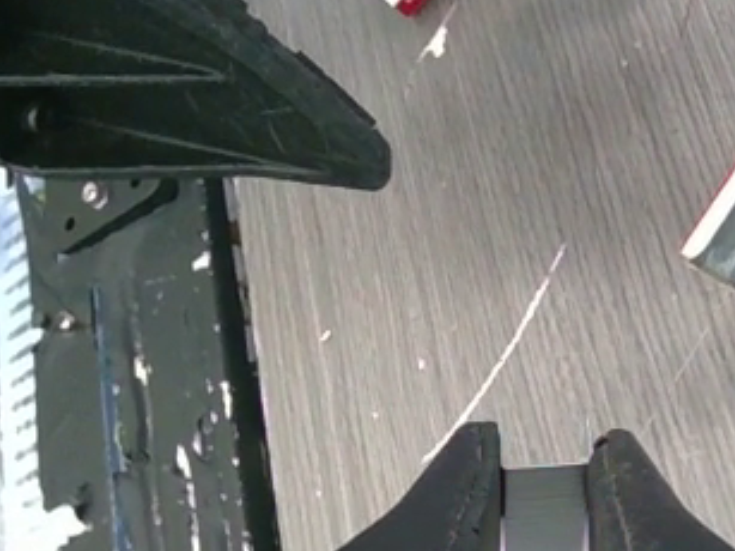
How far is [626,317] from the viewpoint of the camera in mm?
288

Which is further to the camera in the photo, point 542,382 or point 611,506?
point 542,382

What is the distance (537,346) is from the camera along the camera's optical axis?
0.305 metres

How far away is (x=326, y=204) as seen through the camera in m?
0.378

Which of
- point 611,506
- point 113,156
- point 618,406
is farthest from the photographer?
point 618,406

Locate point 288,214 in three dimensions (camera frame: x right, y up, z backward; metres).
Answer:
(-0.026, 0.022, -0.389)

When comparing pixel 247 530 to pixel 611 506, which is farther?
pixel 247 530

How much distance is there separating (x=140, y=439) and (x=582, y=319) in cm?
18.9

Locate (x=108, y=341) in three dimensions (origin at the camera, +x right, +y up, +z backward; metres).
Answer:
(-0.098, -0.026, -0.432)

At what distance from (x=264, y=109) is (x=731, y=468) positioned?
14.8cm

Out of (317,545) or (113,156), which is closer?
(113,156)

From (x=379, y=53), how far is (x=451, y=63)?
34mm

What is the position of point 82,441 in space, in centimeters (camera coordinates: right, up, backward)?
(-10.7, -6.5, -42.6)

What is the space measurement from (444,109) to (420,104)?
0.011 m

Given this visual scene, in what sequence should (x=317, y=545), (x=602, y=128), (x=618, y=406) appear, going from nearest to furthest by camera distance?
(x=618, y=406), (x=602, y=128), (x=317, y=545)

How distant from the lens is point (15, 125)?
224 millimetres

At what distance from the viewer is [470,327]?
0.323m

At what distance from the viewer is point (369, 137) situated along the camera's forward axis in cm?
21.1

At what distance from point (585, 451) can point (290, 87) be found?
13.9 cm

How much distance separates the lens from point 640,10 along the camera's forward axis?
0.312 m

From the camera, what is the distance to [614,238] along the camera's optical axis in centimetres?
29.7

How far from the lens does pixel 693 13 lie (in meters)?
0.300

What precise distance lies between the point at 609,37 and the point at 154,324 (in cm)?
20.8
